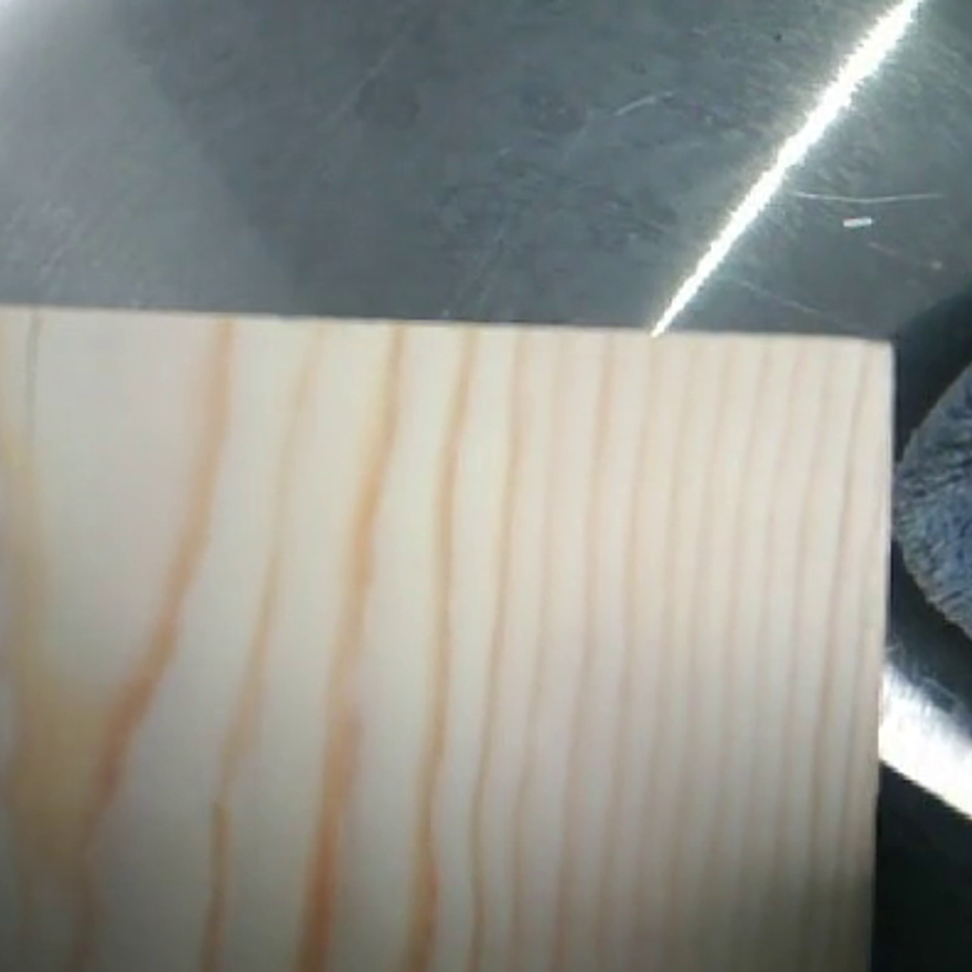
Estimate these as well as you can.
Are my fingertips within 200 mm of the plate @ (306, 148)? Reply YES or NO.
YES

